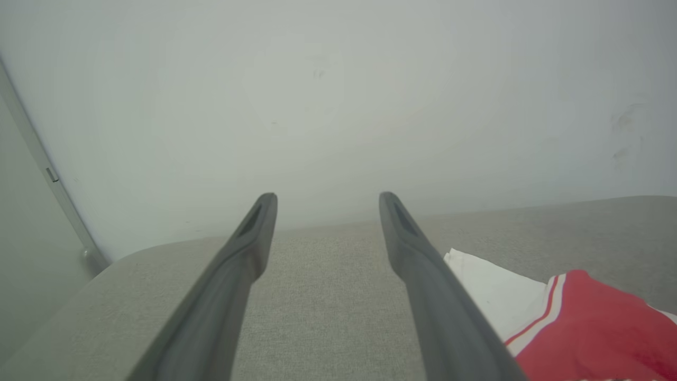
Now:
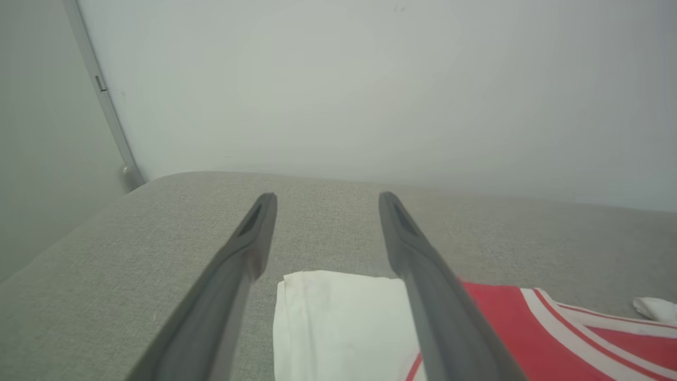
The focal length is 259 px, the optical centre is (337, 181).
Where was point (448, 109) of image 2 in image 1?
[378, 147]
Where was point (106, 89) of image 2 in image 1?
[58, 179]
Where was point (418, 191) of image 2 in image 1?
[358, 228]
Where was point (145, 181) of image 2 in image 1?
[108, 263]
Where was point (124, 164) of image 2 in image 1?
[83, 248]
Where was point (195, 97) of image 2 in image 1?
[148, 173]
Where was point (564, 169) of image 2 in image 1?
[488, 178]
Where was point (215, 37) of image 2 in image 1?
[159, 118]
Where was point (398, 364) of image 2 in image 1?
out of view
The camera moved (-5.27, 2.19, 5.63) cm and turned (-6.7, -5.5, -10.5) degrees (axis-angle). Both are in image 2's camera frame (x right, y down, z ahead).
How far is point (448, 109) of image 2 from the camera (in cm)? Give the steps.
In image 1: (378, 147)
Lens distortion: small
Without the rotation = (378, 147) rotated by (6.7, 5.5, 10.5) degrees = (414, 125)
Parallax in x = 414 - 448 = -34 px
Pixels from centre = 414 - 337 = 77 px
Depth = (focal length * move right - pixels from centre * move ahead) / parallax = (259 * (-5.27) - 77 * 5.63) / (-34) = (-1364.93 - 433.51) / (-34) = -1798.44 / (-34) = 52.9 cm
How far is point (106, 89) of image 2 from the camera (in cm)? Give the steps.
In image 1: (58, 179)
Lens distortion: too large to triangulate
Depth by eye ~ 58.5 cm
